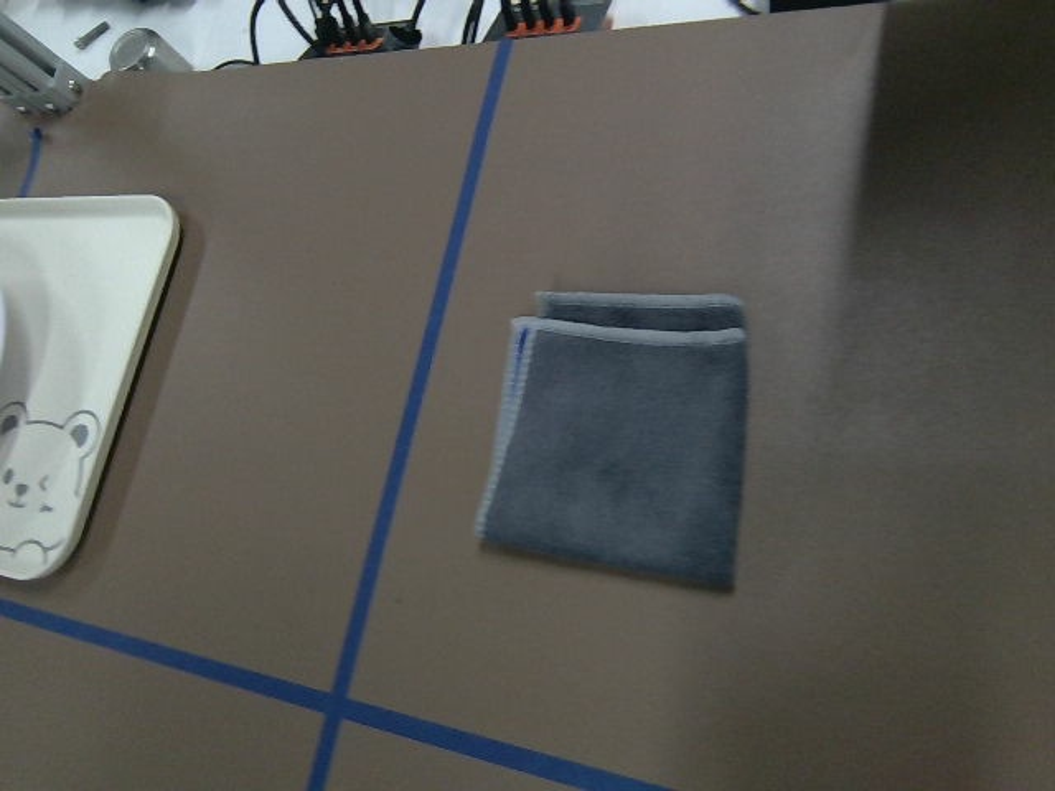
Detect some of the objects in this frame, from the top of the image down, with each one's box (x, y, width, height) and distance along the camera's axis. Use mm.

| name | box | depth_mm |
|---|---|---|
| white bear tray | [0, 196, 178, 384] | 545 |
| gray folded cloth | [476, 293, 271, 295] | 368 |

